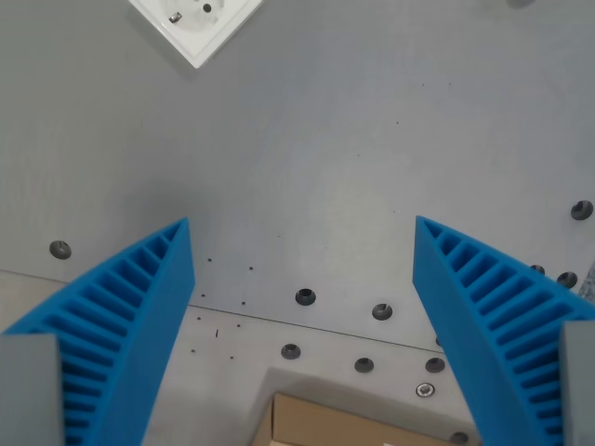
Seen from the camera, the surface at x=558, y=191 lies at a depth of 455 millimetres.
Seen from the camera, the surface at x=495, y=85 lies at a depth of 418 millimetres.
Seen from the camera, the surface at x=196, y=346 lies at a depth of 518 millimetres.
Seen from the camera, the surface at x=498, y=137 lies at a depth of 435 millimetres.
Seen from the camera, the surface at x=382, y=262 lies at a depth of 482 millimetres.
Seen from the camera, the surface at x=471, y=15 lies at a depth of 397 millimetres.
